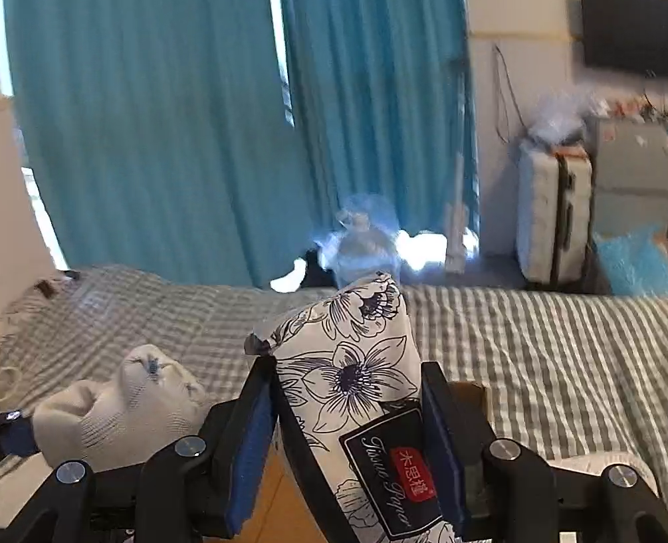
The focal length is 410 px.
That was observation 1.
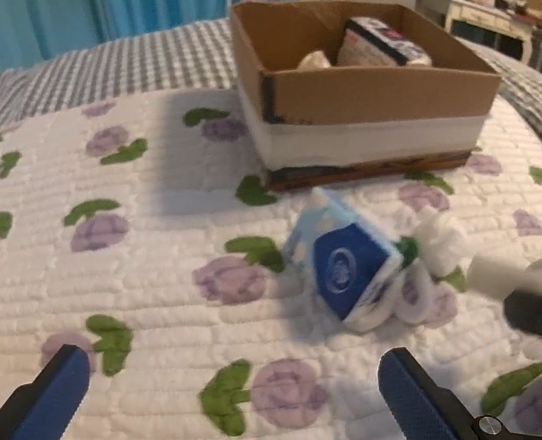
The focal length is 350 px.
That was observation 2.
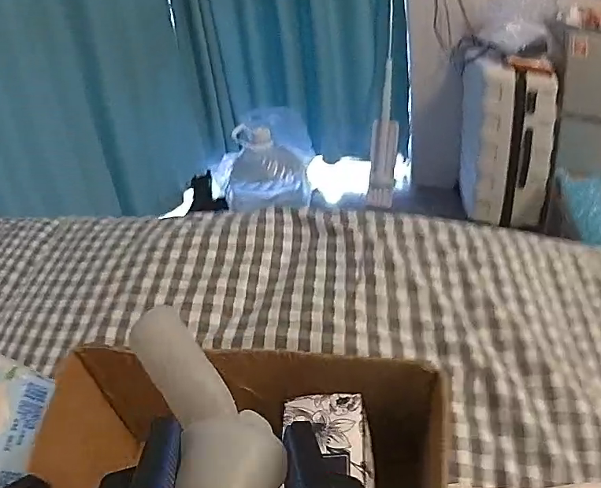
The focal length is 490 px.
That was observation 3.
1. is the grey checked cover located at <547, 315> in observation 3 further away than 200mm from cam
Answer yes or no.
Yes.
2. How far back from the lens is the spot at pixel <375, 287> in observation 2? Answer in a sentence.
In camera coordinates, the spot at pixel <375, 287> in observation 2 has a depth of 186mm.
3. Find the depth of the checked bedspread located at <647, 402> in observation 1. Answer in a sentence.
The checked bedspread located at <647, 402> in observation 1 has a depth from the camera of 366mm.
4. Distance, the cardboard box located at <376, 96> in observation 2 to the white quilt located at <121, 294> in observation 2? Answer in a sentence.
The white quilt located at <121, 294> in observation 2 lies at a distance from the cardboard box located at <376, 96> in observation 2 of about 227mm.
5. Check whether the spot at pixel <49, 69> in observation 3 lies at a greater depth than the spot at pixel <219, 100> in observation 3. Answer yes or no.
No.
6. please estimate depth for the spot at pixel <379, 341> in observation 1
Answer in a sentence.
From where the picture was taken, the spot at pixel <379, 341> in observation 1 is about 115mm away.
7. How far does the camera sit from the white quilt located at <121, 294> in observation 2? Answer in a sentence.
The white quilt located at <121, 294> in observation 2 has a depth from the camera of 219mm.
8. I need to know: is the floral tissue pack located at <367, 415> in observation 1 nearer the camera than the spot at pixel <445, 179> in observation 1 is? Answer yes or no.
Yes.
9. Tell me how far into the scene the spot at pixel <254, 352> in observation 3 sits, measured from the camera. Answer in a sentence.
Measured from the camera, the spot at pixel <254, 352> in observation 3 is 255mm away.
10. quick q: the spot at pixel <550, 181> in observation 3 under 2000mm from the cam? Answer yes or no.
Yes.
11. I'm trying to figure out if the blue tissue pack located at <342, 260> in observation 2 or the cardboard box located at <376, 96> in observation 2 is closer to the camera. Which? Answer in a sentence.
Of the blue tissue pack located at <342, 260> in observation 2 and the cardboard box located at <376, 96> in observation 2, nearest the camera position is the blue tissue pack.
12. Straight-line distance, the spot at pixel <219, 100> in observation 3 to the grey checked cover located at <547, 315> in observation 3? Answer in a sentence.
The estimated distance from the grey checked cover located at <547, 315> in observation 3 to the spot at pixel <219, 100> in observation 3 is 1943mm.
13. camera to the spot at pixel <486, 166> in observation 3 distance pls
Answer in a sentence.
The depth of the spot at pixel <486, 166> in observation 3 is 1569mm.
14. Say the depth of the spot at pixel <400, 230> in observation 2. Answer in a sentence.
Measured from the camera, the spot at pixel <400, 230> in observation 2 is 259mm away.
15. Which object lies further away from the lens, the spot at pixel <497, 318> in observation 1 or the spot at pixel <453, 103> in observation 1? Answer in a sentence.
Of the spot at pixel <497, 318> in observation 1 and the spot at pixel <453, 103> in observation 1, the more remote from the camera is the spot at pixel <453, 103> in observation 1.
